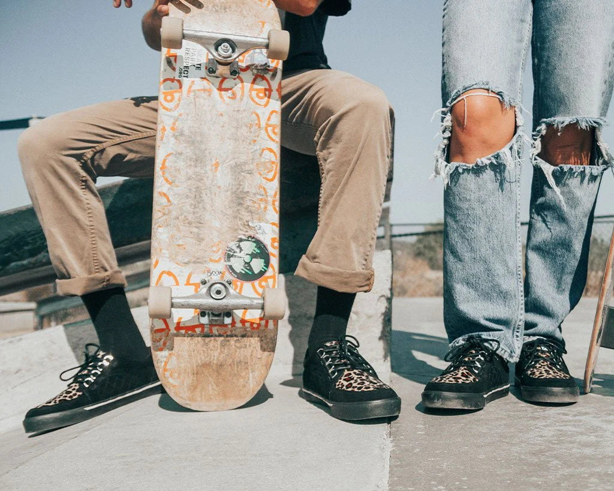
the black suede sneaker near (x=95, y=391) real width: 0.11 m
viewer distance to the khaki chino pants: 1.60 m
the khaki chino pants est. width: 0.39 m
